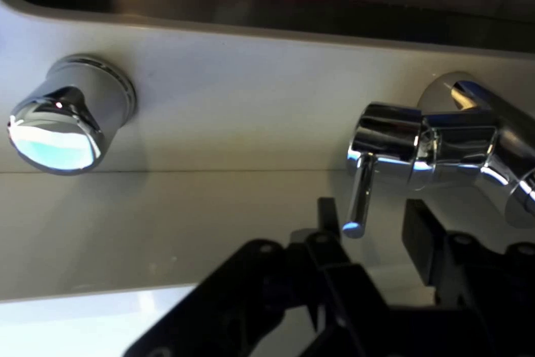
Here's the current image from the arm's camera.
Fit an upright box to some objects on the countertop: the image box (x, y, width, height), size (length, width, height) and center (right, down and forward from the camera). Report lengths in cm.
- chrome knob: [7, 55, 129, 120]; [4.4, 3.8, 5.9]; [-9.8, -3.7, 20.6] cm

